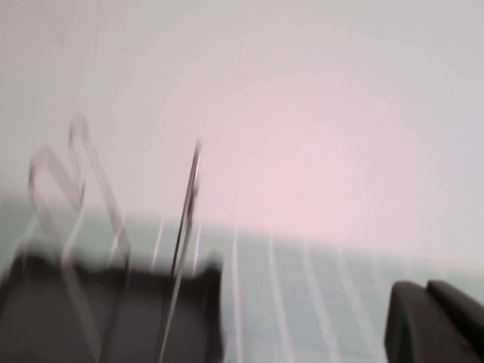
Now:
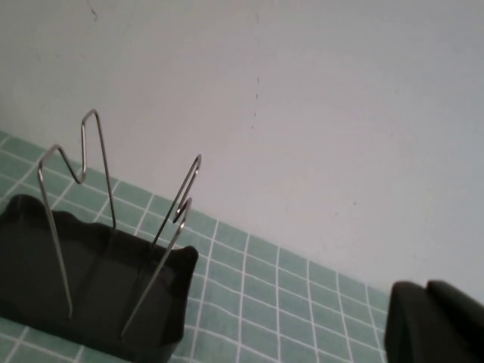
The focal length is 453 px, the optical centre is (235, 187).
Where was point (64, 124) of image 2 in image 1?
[57, 170]
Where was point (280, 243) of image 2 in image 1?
[306, 236]
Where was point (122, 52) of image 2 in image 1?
[97, 80]
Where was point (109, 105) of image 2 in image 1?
[97, 138]
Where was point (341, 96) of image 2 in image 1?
[324, 64]
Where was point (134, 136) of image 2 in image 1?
[130, 163]
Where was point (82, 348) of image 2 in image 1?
out of view
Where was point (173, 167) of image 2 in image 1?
[176, 185]
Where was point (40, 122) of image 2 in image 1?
[33, 174]
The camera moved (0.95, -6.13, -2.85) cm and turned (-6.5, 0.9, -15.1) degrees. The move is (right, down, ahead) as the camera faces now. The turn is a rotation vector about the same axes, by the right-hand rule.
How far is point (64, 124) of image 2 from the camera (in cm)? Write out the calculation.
In image 1: (57, 170)
Lens distortion: small
Without the rotation = (57, 170) rotated by (6.5, -0.9, 15.1) degrees = (63, 70)
Parallax in y = 70 − 124 = -54 px
Pixels from centre = 70 − 187 = -117 px
Depth = (focal length × move down − pixels from centre × move ahead) ÷ parallax = (453 × (-6.13) − (-117) × (-2.85)) ÷ (-54) = (-2776.89 − 333.45) ÷ (-54) = -3110.34 ÷ (-54) = 57.6 cm
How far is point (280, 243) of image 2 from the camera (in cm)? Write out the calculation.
In image 1: (306, 236)
Lens distortion: small
Without the rotation = (306, 236) rotated by (6.5, -0.9, 15.1) degrees = (290, 201)
Parallax in y = 201 − 243 = -42 px
Pixels from centre = 201 − 187 = 14 px
Depth = (focal length × move down − pixels from centre × move ahead) ÷ parallax = (453 × (-6.13) − 14 × (-2.85)) ÷ (-42) = (-2776.89 − (-39.9)) ÷ (-42) = -2736.99 ÷ (-42) = 65.2 cm
